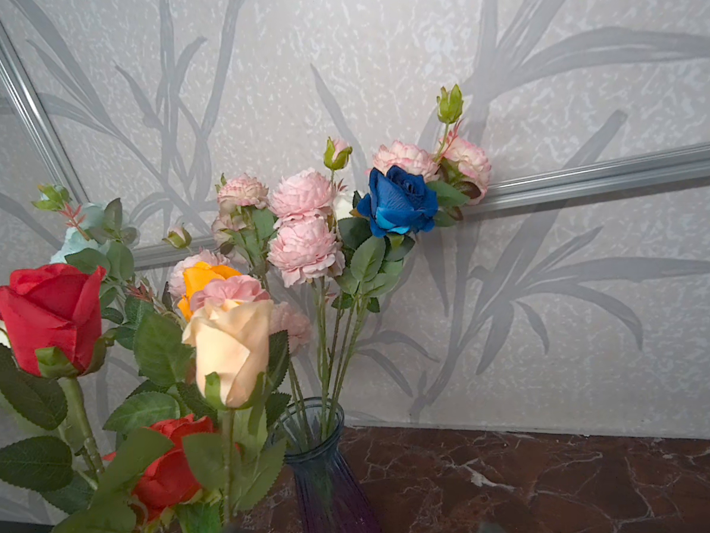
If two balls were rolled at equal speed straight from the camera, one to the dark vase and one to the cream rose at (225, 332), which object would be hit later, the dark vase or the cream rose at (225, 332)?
The dark vase
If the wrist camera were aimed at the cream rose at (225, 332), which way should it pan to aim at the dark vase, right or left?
Right
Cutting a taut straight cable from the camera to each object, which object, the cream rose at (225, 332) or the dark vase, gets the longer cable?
The dark vase
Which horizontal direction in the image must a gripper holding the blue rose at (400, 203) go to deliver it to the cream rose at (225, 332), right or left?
Left
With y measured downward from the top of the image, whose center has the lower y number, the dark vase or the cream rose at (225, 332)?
The cream rose
